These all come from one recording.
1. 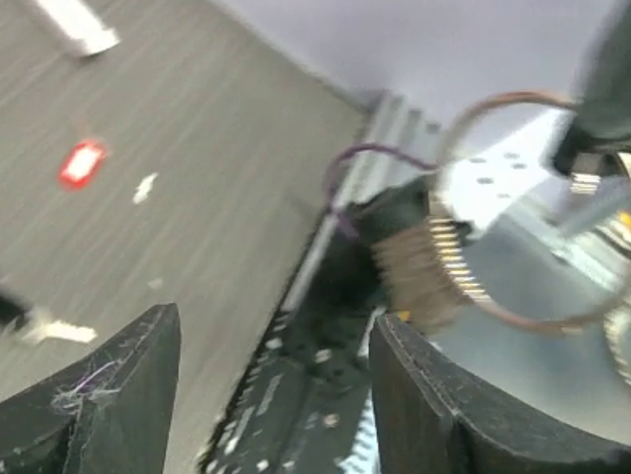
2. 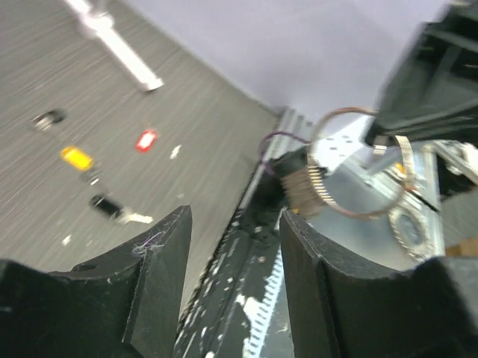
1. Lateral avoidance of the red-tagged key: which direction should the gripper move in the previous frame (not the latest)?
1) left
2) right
2
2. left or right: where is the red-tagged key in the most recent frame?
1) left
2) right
1
